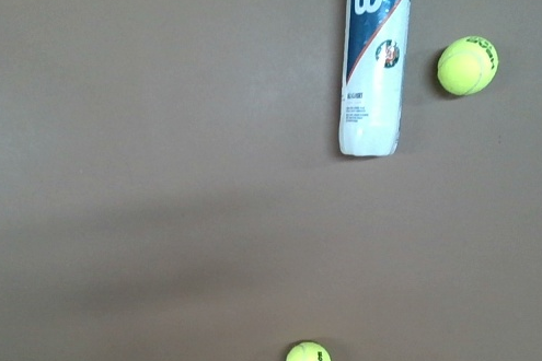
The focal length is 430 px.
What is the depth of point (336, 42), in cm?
54.5
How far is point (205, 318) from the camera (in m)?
0.648
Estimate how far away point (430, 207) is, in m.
0.597
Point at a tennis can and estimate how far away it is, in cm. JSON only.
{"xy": [375, 67], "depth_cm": 48.5}
